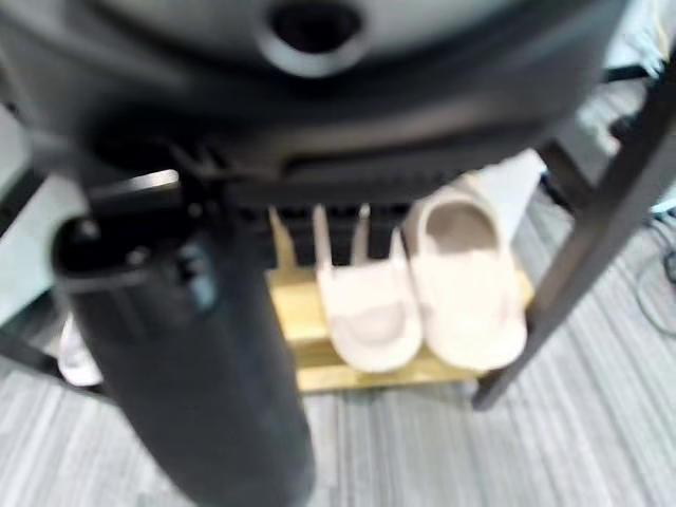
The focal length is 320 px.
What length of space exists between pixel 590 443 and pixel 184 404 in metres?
0.599

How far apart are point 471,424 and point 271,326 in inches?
20.72

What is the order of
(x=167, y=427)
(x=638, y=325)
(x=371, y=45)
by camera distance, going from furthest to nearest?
(x=638, y=325), (x=167, y=427), (x=371, y=45)

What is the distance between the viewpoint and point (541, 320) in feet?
0.993

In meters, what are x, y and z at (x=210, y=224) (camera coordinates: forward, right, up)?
(0.064, -0.025, 0.008)

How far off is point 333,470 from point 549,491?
30.5cm

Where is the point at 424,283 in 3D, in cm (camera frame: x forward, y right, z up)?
(34.4, 9.3, -2.1)

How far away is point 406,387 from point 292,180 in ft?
1.799

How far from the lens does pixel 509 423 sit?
0.488 m

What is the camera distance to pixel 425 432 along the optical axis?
1.652ft

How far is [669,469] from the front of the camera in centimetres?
42.1

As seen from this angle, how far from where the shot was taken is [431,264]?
14.02 inches

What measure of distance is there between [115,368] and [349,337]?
11.02 inches

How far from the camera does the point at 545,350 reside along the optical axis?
535 millimetres

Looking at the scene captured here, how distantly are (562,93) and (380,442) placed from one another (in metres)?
0.557

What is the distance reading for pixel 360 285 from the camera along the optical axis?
362mm

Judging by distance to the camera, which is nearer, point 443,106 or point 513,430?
point 443,106

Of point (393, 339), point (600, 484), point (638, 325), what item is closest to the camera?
point (393, 339)

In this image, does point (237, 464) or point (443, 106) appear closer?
point (443, 106)

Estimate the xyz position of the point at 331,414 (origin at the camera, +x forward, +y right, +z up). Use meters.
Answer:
(0.545, -0.011, -0.258)

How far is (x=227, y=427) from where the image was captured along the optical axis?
0.075 metres

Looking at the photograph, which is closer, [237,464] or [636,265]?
[237,464]

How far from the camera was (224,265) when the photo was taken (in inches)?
2.58
